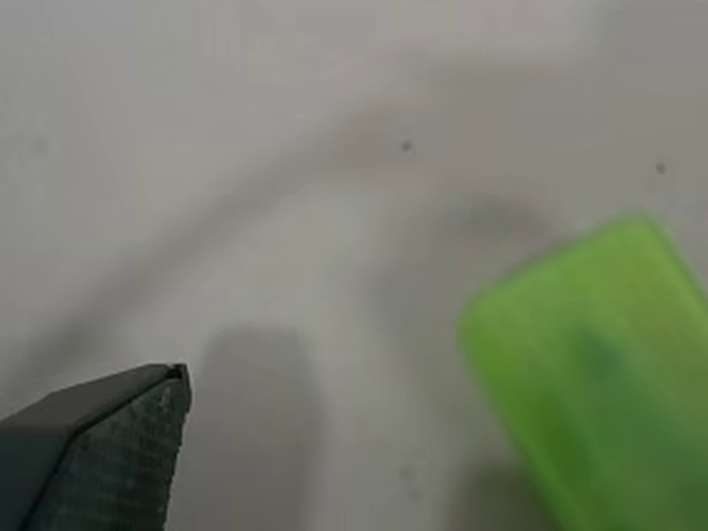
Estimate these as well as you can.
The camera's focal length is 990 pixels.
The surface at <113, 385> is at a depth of 9.4 centimetres.
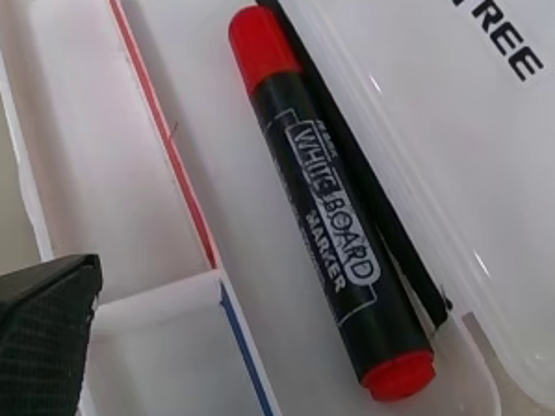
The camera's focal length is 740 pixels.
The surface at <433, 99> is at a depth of 16.8 centimetres.
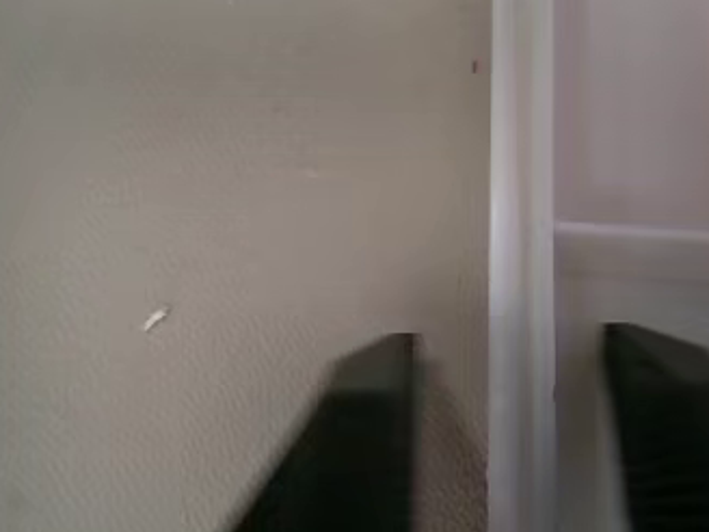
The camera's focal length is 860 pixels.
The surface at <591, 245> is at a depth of 10.1 centimetres.
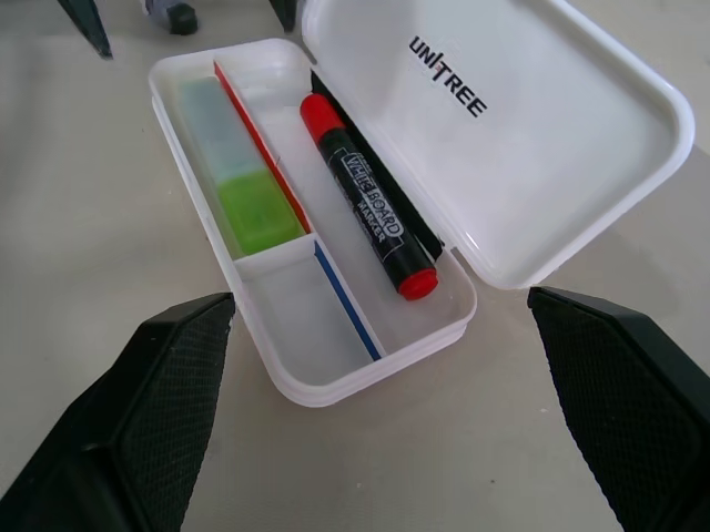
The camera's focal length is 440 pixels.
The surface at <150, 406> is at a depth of 6.2 centimetres.
